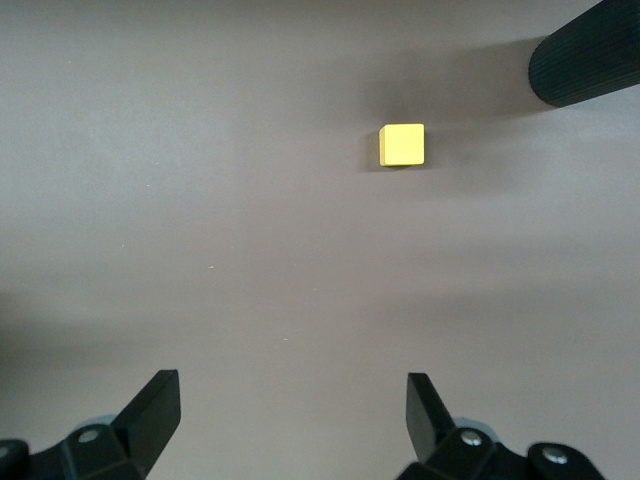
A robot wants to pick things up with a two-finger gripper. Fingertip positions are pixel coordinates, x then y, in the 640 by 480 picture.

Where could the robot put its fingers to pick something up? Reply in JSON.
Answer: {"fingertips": [[371, 147], [425, 145]]}

